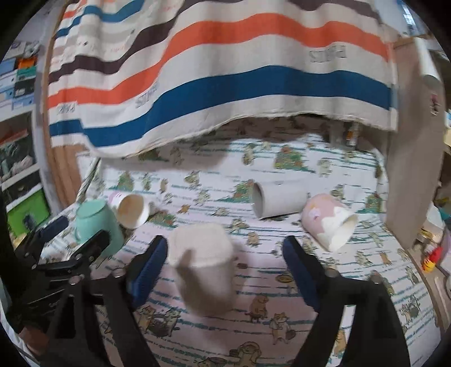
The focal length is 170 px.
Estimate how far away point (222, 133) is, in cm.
49.0
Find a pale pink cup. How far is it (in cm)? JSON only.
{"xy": [324, 217], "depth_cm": 25.8}
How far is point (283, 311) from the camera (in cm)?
17.3
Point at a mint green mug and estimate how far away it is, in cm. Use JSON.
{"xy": [94, 216], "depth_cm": 23.1}
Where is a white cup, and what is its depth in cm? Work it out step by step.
Pixel: (274, 198)
Edge pixels: (278, 180), (280, 215)
Size in the image = √((280 − 278)² + (215 − 180)²) = 35 px
Physical size ≈ 7.3 cm
Distance from the camera = focal length × physical size ÷ size in the image = 170 × 7.3 ÷ 35 = 35.5 cm
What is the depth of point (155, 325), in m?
0.156
